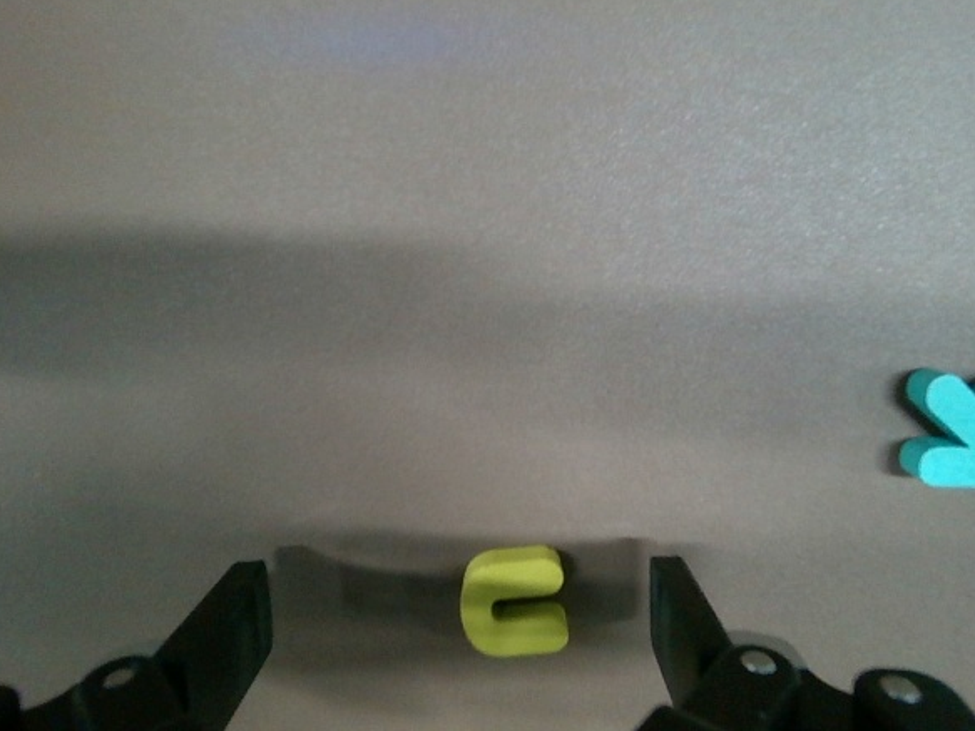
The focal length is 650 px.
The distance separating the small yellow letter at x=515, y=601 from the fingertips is 0.017 meters.
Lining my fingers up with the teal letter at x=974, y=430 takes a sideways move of 0.114 meters right.
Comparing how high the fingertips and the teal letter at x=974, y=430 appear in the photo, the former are lower.
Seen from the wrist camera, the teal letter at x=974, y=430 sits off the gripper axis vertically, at 0.040 meters up.
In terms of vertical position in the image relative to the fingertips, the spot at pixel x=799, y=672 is further down.
